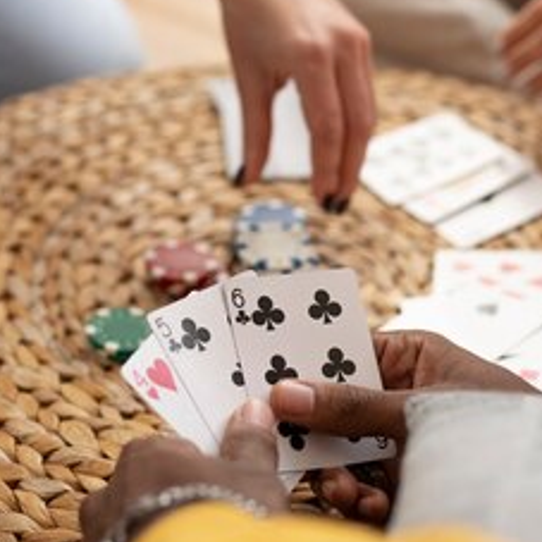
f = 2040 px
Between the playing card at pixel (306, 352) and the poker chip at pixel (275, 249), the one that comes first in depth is the playing card.
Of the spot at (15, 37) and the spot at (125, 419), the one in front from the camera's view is the spot at (125, 419).
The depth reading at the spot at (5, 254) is 101.3 centimetres.
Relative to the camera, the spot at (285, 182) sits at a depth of 108.3 centimetres.
